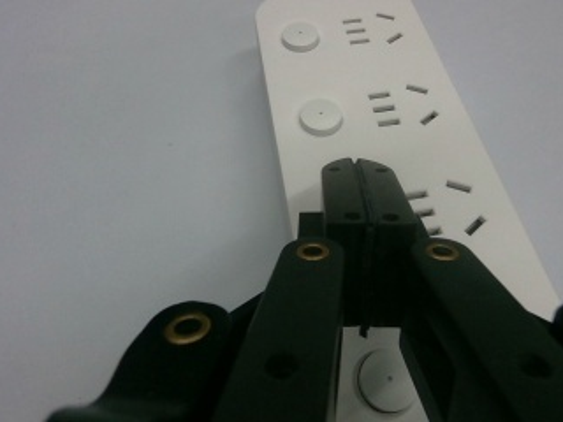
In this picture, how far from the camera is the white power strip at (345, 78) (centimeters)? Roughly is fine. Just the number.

14

